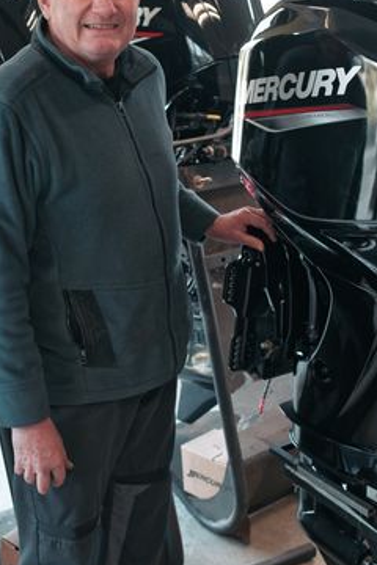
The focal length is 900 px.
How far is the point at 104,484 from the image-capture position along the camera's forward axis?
1.68 meters

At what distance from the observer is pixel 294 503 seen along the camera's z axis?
8.77 ft

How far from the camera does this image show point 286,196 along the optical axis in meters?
1.52

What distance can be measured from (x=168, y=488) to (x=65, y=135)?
80 cm

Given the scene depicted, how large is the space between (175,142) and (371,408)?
1014 millimetres

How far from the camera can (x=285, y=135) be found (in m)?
1.50

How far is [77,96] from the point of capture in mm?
1510

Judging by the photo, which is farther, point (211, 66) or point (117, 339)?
point (211, 66)

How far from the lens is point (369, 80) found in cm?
135

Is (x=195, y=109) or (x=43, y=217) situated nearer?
(x=43, y=217)

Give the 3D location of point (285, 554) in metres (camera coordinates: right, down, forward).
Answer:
(0.25, 0.71, 2.34)

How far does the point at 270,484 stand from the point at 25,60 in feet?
5.10

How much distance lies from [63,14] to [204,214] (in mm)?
531

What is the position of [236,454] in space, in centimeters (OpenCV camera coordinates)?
(12, 45, 234)

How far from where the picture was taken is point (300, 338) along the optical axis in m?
1.64

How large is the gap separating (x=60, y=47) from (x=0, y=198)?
0.29 m

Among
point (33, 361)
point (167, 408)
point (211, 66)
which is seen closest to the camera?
point (33, 361)

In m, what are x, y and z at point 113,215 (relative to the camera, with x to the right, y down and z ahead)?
(-0.13, -0.11, 1.52)

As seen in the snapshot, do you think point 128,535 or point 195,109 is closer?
point 128,535

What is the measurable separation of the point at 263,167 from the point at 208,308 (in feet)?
2.35

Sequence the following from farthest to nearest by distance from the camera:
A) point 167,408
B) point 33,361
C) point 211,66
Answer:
point 211,66 → point 167,408 → point 33,361

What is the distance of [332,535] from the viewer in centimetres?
175

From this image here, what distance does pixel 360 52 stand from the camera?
4.48 ft
